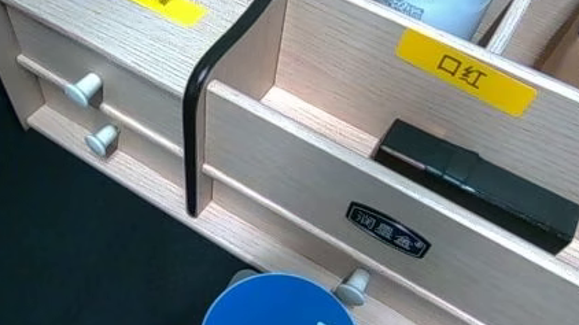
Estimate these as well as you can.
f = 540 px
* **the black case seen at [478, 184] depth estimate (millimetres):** 204
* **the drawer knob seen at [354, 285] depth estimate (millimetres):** 221
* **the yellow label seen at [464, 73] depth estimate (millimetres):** 192
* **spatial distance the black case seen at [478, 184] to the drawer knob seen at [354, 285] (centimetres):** 6.2
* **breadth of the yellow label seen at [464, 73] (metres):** 0.012
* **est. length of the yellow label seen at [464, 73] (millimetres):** 51
